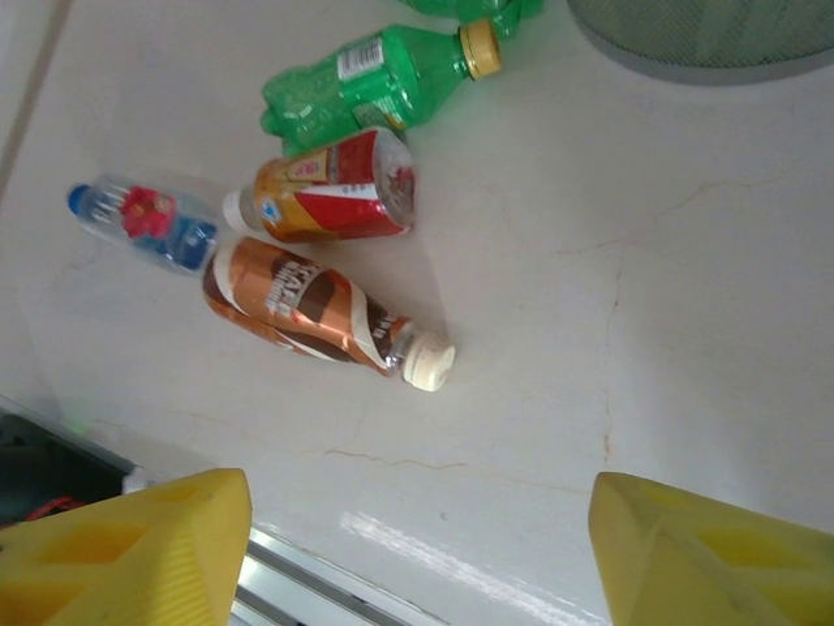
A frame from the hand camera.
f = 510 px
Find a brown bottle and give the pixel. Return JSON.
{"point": [305, 304]}
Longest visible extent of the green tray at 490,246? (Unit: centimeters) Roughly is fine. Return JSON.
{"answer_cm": null}
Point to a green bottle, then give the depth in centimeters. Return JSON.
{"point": [372, 72], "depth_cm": 31}
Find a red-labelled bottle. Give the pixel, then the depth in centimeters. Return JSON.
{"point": [336, 183], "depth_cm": 30}
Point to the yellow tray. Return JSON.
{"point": null}
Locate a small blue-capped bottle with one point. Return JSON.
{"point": [137, 215]}
